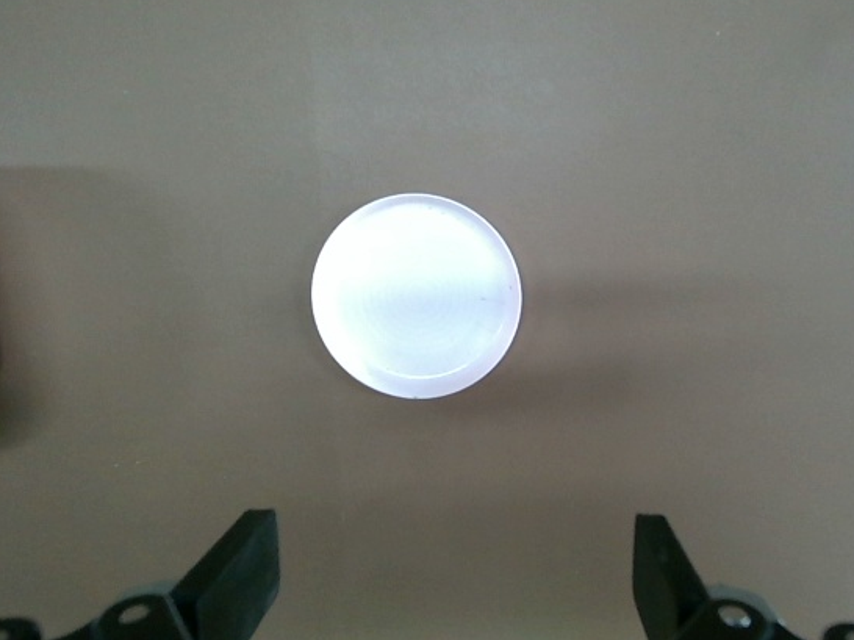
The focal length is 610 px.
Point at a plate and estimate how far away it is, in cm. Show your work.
Pixel: (416, 296)
Opposite edges: (312, 296), (521, 296)
Size in the image = 521 - 312 = 209 px
Physical size ≈ 18.6 cm
Depth = focal length · physical size / size in the image = 610 · 18.6 / 209 = 54.3 cm
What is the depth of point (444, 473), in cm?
59.1
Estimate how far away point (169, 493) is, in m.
0.589
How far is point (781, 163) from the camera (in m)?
0.539
